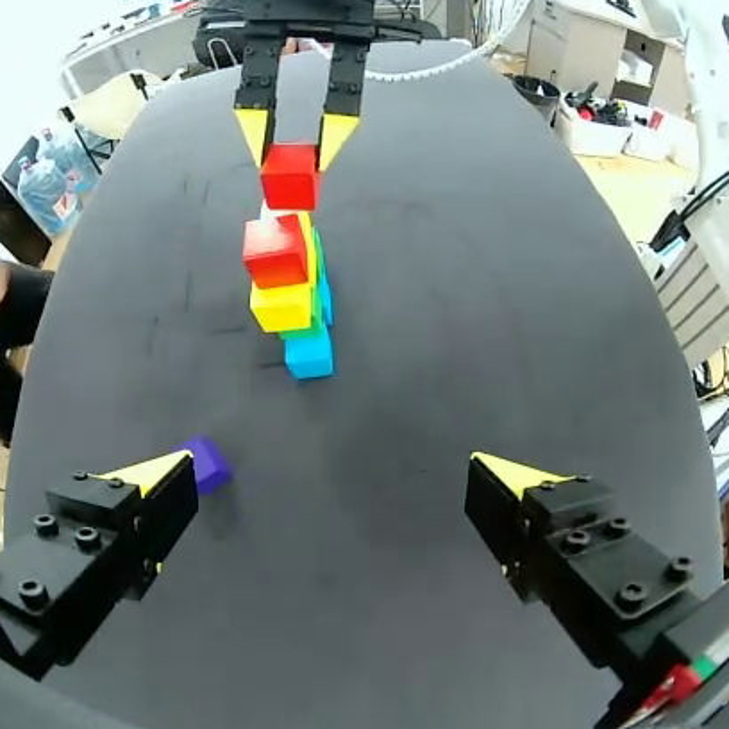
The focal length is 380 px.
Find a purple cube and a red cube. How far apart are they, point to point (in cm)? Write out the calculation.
Purple cube: pixel (211, 469), depth ≈ 23.0 cm
Red cube: pixel (290, 177), depth ≈ 20.3 cm
Offset in the image plane ≈ 18.9 cm
Depth offset = 23.0 - 20.3 = 2.7 cm
Total distance = sqrt(offset in the image plane^2 + depth offset^2) = sqrt(18.9^2 + 2.7^2) = 19.1 cm
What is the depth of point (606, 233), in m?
0.32
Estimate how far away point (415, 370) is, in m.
0.28
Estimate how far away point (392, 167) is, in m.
0.40
